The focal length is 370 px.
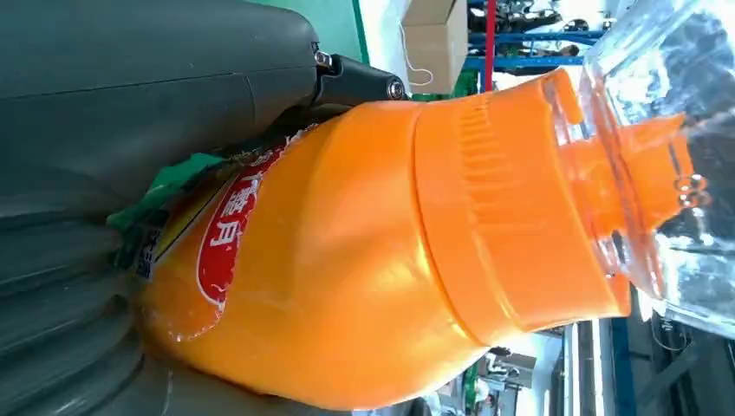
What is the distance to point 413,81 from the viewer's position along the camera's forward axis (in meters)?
1.099

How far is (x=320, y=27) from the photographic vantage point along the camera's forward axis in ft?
2.013
